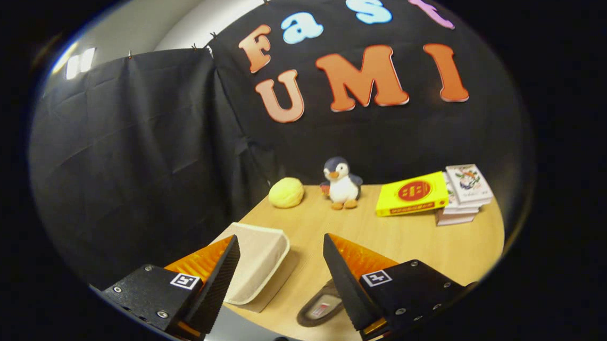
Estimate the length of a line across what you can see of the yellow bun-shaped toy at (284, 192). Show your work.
Actual size ~ 15.9 cm
Edge pixels: (269, 192), (304, 192)
Size in the image = 304 - 269 = 35 px
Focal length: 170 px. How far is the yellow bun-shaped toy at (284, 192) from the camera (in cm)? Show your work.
Depth = focal length * actual size / size in the image = 170 * 15.9 / 35 = 77.2 cm
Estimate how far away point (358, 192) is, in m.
0.67
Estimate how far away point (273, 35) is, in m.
0.72
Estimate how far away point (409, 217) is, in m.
0.46
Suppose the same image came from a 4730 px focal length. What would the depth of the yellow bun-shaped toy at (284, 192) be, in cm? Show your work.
Depth = focal length * actual size / size in the image = 4730 * 15.9 / 35 = 2148.8 cm
